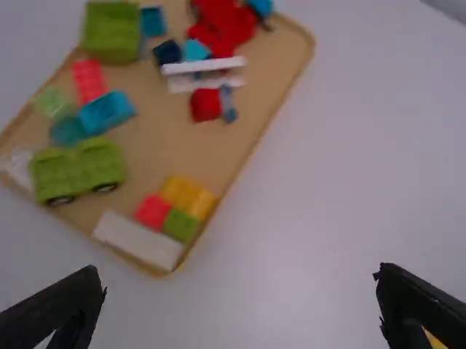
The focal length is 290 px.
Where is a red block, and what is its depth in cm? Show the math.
Location: (153, 212)
Endpoints: (146, 226), (161, 195)
Apparent span = sqrt((161 - 146)^2 + (226 - 195)^2) = 34 px
Real span: about 3.8 cm
Distance = focal length * real span / apparent span = 290 * 3.8 / 34 = 32.4 cm
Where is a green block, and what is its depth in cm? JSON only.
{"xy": [180, 226], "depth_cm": 31.3}
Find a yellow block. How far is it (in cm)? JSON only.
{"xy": [190, 197], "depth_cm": 32.6}
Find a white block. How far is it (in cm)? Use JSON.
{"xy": [138, 240], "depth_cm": 31.6}
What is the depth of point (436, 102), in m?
0.404
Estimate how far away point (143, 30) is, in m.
0.364
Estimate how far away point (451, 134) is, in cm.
39.4
